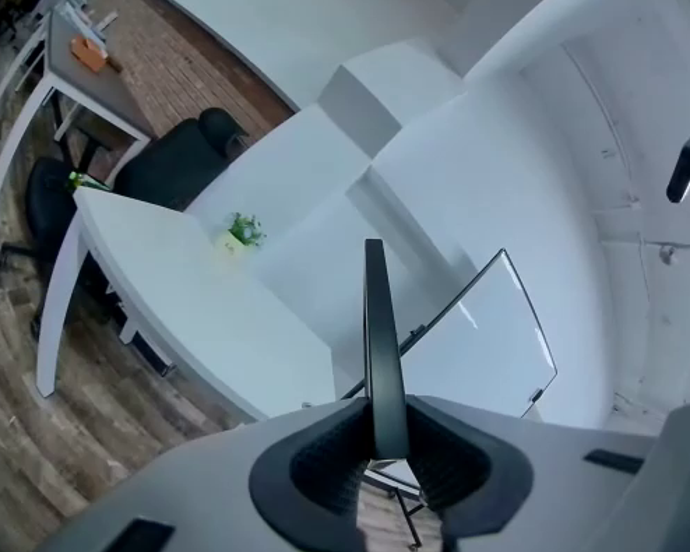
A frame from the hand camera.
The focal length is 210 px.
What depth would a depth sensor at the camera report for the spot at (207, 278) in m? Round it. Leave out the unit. 0.54
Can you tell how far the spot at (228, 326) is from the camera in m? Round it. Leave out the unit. 0.47
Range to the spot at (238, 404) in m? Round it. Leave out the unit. 0.33
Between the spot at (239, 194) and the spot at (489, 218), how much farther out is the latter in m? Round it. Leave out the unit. 0.14
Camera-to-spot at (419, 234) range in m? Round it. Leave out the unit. 1.07
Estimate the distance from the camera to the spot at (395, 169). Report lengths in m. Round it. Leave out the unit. 0.93
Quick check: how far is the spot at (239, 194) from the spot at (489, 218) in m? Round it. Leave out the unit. 1.25
